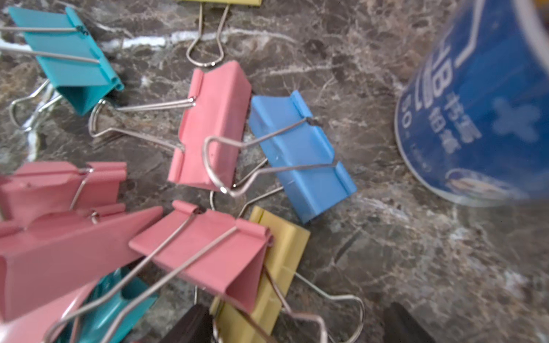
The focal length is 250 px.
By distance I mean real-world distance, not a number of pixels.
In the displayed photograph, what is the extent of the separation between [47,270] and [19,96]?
0.384 feet

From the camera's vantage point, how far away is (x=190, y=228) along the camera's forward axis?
10.2 centimetres

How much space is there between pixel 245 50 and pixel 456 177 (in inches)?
4.31

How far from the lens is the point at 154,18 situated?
5.58 inches

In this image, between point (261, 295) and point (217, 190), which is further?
point (217, 190)

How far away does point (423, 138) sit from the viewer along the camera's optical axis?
0.086 meters

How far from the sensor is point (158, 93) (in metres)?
0.133

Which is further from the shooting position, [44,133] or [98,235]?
[44,133]

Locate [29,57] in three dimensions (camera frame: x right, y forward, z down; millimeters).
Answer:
(-135, 150, -59)

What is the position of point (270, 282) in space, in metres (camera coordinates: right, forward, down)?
(-0.001, 0.092, 0.039)

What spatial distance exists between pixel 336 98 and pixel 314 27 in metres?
0.038

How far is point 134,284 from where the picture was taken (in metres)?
0.111

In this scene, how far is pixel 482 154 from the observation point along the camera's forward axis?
0.063 metres

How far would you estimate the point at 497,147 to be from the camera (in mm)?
58

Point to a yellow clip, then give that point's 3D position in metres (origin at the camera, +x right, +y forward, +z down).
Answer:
(264, 285), at (-0.003, 0.092, 0.040)

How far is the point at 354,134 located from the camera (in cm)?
11.3

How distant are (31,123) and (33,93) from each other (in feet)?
0.054

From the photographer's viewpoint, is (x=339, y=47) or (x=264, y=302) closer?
(x=264, y=302)
